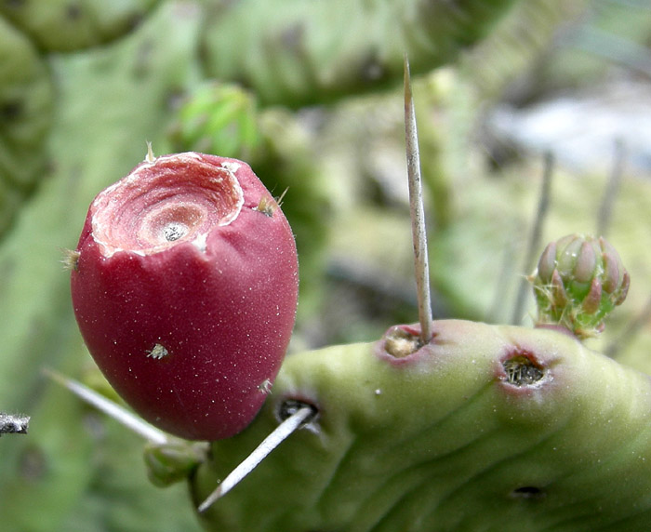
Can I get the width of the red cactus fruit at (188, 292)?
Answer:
approx. 28 millimetres
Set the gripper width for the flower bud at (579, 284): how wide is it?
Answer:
approx. 13 millimetres
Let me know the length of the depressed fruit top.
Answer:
approx. 19 millimetres
